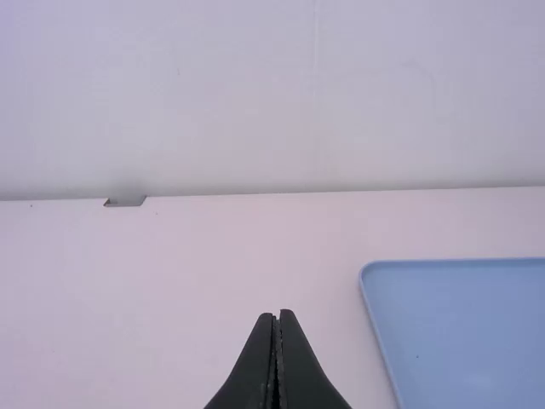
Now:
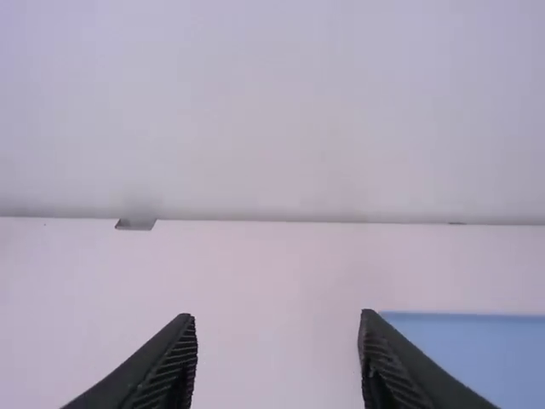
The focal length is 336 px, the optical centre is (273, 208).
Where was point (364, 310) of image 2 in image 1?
on the gripper
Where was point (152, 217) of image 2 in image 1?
[142, 195]
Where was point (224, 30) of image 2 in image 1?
out of view
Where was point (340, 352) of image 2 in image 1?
[337, 300]
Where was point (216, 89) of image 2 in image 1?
[201, 56]
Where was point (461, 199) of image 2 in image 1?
[451, 163]
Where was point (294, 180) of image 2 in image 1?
[283, 150]
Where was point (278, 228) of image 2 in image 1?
[270, 199]
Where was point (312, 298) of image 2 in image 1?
[307, 256]
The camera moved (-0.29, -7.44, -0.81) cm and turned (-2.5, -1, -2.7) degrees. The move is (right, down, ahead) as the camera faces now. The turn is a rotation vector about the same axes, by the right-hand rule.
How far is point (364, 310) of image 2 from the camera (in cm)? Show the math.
In image 1: it moves with the camera, so can't triangulate
Depth by eye ≈ 9.7 cm
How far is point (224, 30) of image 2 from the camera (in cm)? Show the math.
In image 1: out of view, so can't triangulate
Depth by eye ≈ 45.3 cm
